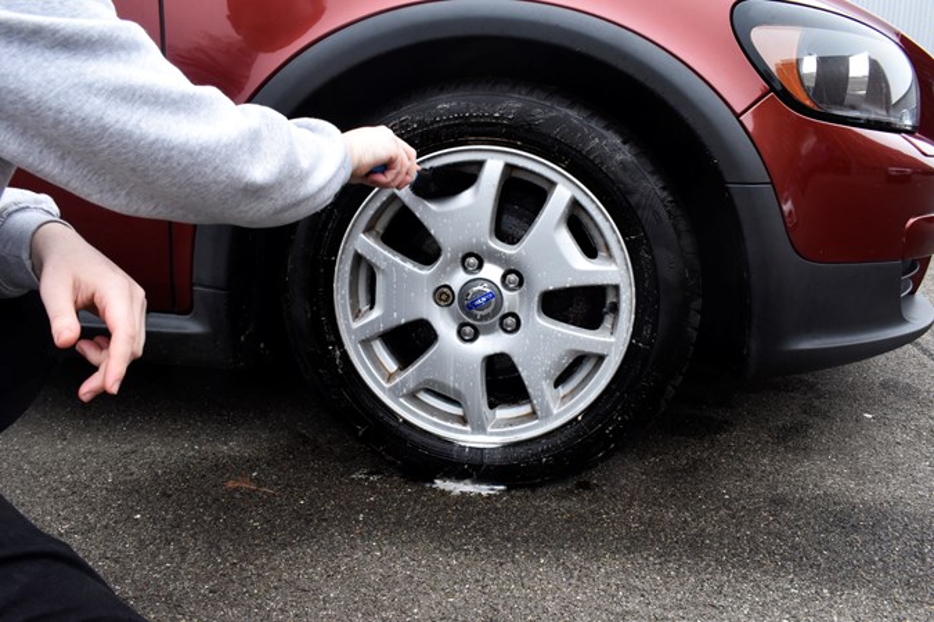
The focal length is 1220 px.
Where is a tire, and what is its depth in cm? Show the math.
Location: (500, 290)
Opposite edges: (334, 404), (660, 177)
Size in pixels = sqrt((660 - 334)**2 + (404 - 177)**2) = 397 px
Real size ~ 62.0 cm
Distance = focal length * real size / size in pixels = 1220 * 62.0 / 397 = 190.5 cm
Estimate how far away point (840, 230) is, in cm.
184.4
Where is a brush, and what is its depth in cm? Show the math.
Location: (437, 181)
Opposite edges: (370, 172), (473, 181)
Size in pixels = sqrt((473 - 370)**2 + (181 - 172)**2) = 103 px
Real size ~ 16.2 cm
Distance = focal length * real size / size in pixels = 1220 * 16.2 / 103 = 191.9 cm
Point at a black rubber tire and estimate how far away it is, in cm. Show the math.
Location: (634, 223)
Opposite edges: (356, 426), (651, 165)
Size in pixels = sqrt((651 - 356)**2 + (426 - 165)**2) = 394 px
Real size ~ 60.6 cm
Distance = focal length * real size / size in pixels = 1220 * 60.6 / 394 = 187.6 cm
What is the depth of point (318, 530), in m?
1.849
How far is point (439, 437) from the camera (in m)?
1.956
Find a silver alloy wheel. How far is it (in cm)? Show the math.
Location: (486, 302)
Opposite edges: (339, 321), (630, 282)
Size in pixels = sqrt((630 - 339)**2 + (321 - 282)**2) = 294 px
Real size ~ 45.9 cm
Distance = focal length * real size / size in pixels = 1220 * 45.9 / 294 = 190.5 cm
